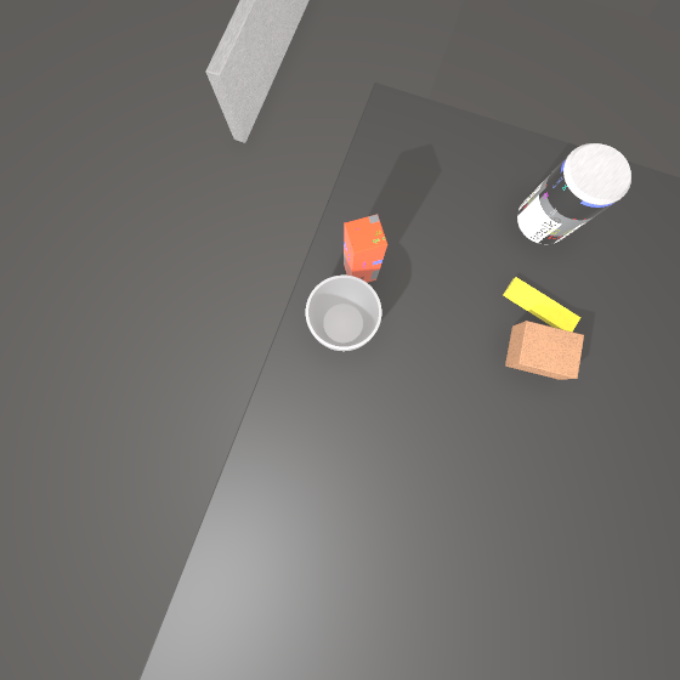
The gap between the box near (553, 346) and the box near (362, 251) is 19 centimetres.
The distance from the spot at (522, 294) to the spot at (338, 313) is 25 centimetres.
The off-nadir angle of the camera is 9 degrees.
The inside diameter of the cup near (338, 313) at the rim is 8 centimetres.
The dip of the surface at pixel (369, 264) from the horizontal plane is 90 degrees.
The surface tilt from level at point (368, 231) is 0 degrees.
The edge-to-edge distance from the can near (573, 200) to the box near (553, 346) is 12 centimetres.
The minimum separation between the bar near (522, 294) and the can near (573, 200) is 6 centimetres.
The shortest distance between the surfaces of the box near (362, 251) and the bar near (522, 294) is 17 centimetres.
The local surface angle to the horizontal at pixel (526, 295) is 0 degrees.
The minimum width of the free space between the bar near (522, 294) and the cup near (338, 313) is 18 centimetres.
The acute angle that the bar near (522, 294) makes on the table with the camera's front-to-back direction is 55 degrees.
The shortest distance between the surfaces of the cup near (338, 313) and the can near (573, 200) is 24 centimetres.
